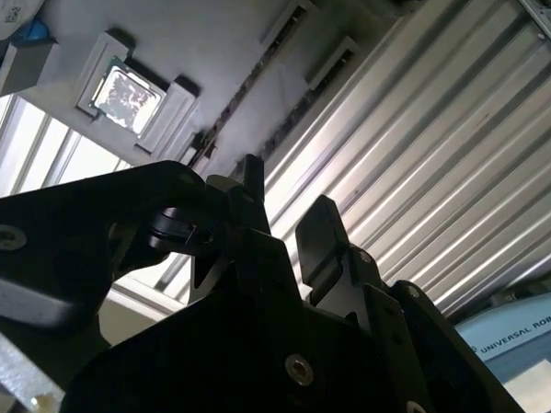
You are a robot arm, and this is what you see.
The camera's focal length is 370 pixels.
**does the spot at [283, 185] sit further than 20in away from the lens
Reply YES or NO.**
NO

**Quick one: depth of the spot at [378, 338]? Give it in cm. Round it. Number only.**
8

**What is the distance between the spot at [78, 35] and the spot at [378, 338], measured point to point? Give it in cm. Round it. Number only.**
24

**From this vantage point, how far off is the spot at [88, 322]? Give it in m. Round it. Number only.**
0.07

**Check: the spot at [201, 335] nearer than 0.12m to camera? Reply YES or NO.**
YES

